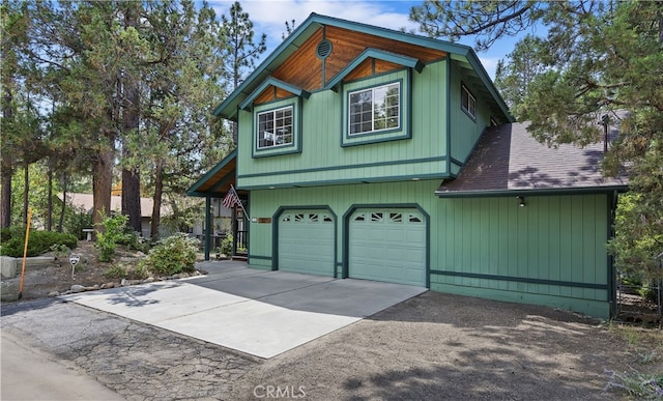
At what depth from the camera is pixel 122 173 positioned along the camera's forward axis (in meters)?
15.5

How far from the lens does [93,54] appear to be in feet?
37.6

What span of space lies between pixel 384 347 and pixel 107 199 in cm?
1350

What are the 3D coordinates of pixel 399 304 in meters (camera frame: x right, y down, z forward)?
(1.37, 2.09, 7.32)

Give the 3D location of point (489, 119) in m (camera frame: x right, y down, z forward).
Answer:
(5.13, -2.62, 11.79)

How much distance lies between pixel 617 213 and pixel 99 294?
11.4 m

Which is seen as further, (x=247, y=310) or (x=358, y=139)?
(x=358, y=139)

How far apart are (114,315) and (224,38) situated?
1200 cm

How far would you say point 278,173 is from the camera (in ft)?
36.4

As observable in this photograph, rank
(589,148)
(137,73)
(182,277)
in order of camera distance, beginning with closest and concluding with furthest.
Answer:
(589,148) → (182,277) → (137,73)

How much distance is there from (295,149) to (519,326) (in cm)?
721

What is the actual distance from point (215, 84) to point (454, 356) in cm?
1377

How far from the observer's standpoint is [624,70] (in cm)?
490

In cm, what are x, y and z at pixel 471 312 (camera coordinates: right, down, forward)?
(262, 209, 678)

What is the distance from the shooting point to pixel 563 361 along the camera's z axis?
176 inches

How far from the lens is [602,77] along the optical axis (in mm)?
5574

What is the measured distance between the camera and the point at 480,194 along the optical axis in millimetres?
7742

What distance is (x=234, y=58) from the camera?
20391 mm

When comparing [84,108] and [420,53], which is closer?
[420,53]

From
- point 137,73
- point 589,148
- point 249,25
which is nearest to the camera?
point 589,148

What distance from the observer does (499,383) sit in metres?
3.86

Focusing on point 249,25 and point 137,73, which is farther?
point 249,25

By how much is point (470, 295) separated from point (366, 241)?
2977 mm
